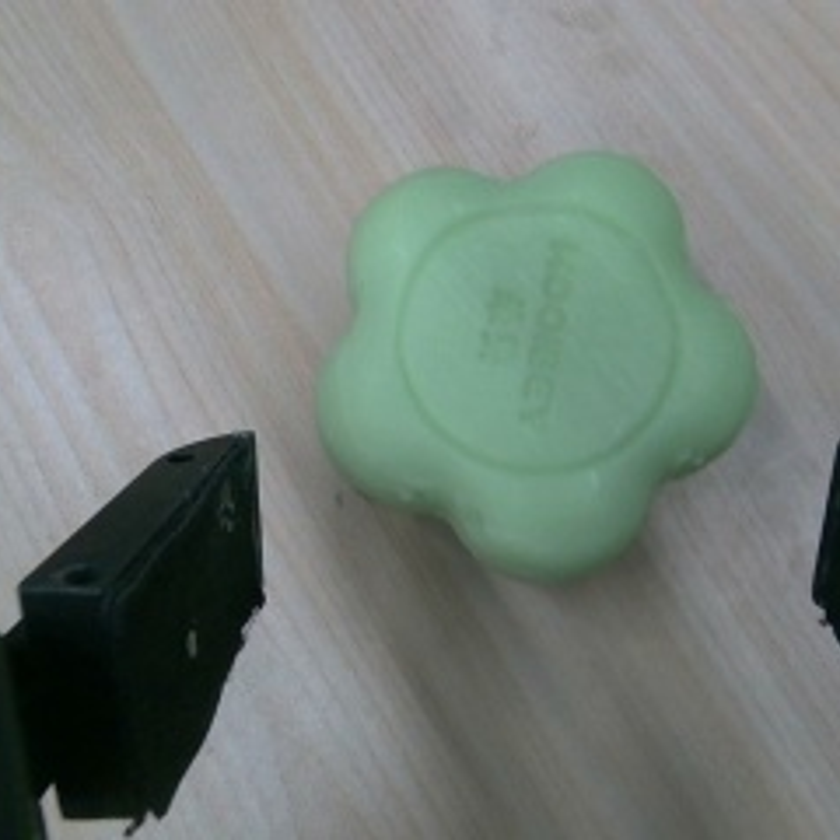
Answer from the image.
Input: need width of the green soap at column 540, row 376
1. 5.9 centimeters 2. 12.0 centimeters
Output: 1
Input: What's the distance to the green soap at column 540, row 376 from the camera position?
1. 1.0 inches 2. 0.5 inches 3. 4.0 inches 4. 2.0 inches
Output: 3
